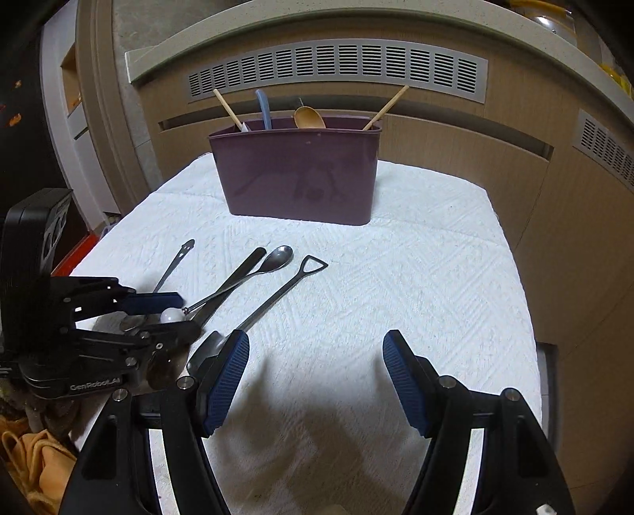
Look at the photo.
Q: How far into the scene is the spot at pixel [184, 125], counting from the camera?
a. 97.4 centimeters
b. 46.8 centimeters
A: b
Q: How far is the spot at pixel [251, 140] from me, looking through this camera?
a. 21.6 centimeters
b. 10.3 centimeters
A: a
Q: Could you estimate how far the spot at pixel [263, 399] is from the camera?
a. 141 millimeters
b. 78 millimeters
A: a
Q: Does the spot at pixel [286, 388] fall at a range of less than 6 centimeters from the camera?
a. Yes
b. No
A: b
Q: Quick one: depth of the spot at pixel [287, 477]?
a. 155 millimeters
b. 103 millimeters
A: b
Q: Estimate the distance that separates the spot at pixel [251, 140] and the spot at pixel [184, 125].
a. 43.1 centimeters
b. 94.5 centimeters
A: a
